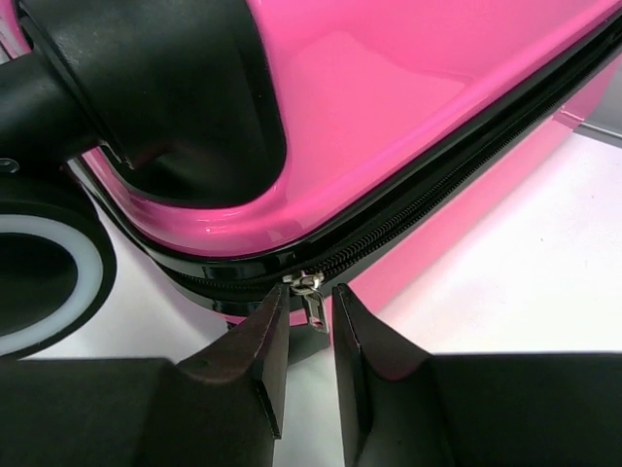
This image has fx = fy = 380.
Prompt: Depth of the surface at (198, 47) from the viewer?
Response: 91 mm.

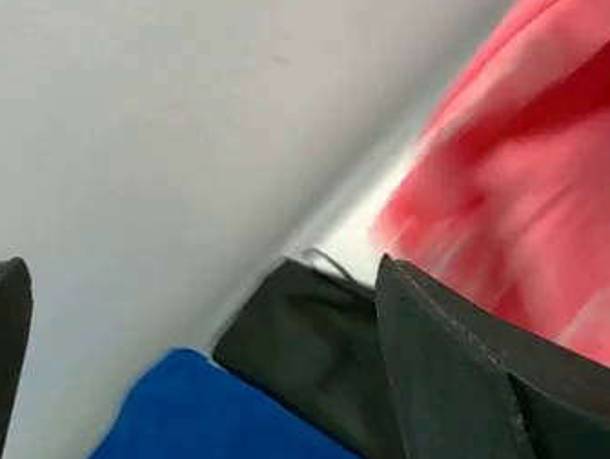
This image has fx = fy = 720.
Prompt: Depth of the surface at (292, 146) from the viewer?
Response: 740 mm.

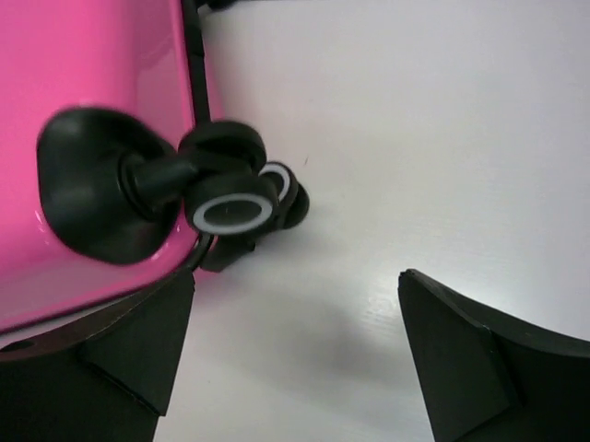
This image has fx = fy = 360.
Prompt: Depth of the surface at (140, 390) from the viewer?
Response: 100 mm.

